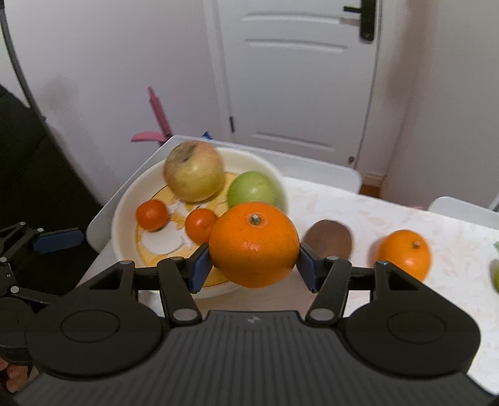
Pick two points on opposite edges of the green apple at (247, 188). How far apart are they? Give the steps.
True size ≈ 4.9 cm
Endpoints: (228, 190), (276, 187)
Size in the image = √((276 − 228)² + (190 − 187)²) = 48 px
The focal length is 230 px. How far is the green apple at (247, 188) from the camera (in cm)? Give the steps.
Depth = focal length × true size ÷ size in the image = 230 × 4.9 ÷ 48 = 23.5 cm
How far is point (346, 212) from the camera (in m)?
0.26
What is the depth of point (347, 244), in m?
0.21
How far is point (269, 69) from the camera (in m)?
1.05
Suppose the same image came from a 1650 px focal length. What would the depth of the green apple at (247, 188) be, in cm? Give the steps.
Depth = focal length × true size ÷ size in the image = 1650 × 4.9 ÷ 48 = 168.4 cm
